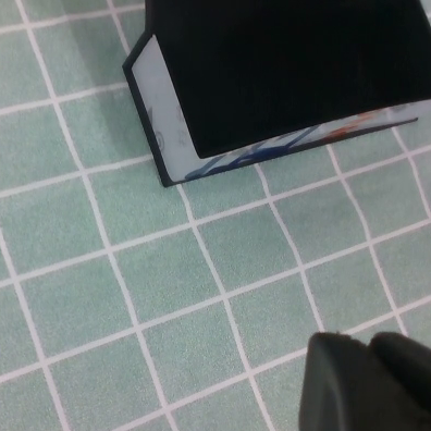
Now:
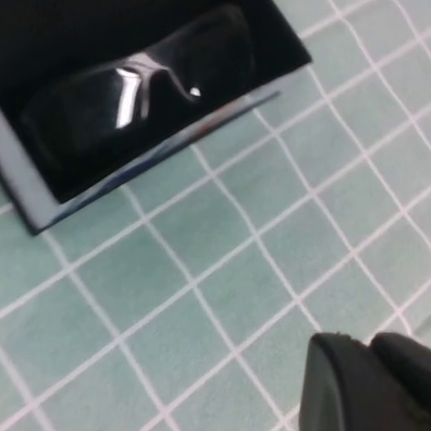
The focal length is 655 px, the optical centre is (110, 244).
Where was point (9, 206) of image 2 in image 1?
[152, 156]
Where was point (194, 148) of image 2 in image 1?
[329, 148]
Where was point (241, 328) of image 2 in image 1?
[337, 321]
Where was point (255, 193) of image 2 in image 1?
[377, 204]
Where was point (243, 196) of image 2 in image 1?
[365, 204]
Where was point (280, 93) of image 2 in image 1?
[420, 119]
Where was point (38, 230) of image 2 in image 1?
[173, 182]
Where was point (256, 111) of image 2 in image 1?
[394, 130]
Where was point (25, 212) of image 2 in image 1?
[164, 165]
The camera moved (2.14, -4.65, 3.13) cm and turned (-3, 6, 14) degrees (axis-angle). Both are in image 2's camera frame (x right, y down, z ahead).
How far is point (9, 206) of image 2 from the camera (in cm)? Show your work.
Same point in image 1: (152, 156)
Lens distortion: small
Corrected for the turn = (152, 156) rotated by (3, -6, -14) degrees = (57, 122)
Shift in y = 122 - 206 = -84 px
Pixels from centre = 122 - 244 = -122 px
Depth = (focal length * move down - pixels from centre * move ahead) / shift = (655 * (-4.65) - (-122) * 3.13) / (-84) = (-3045.75 - (-381.86)) / (-84) = -2663.89 / (-84) = 31.7 cm
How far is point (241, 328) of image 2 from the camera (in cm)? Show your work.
Same point in image 1: (337, 321)
Lens distortion: small
Corrected for the turn = (337, 321) rotated by (3, -6, -14) degrees = (270, 238)
Shift in y = 238 - 328 = -90 px
Pixels from centre = 238 - 244 = -6 px
Depth = (focal length * move down - pixels from centre * move ahead) / shift = (655 * (-4.65) - (-6) * 3.13) / (-90) = (-3045.75 - (-18.78)) / (-90) = -3026.97 / (-90) = 33.6 cm
